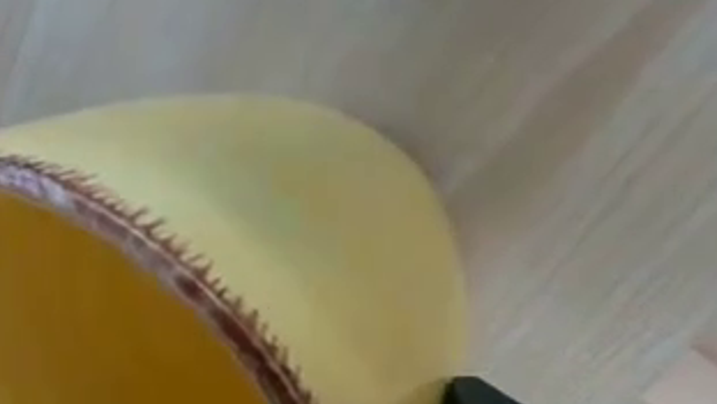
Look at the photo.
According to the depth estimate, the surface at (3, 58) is 20 centimeters from the camera.
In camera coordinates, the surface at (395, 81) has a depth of 17 centimeters.
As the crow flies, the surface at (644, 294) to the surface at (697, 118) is 4 centimeters.
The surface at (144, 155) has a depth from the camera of 8 centimeters.
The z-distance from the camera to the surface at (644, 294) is 17 centimeters.
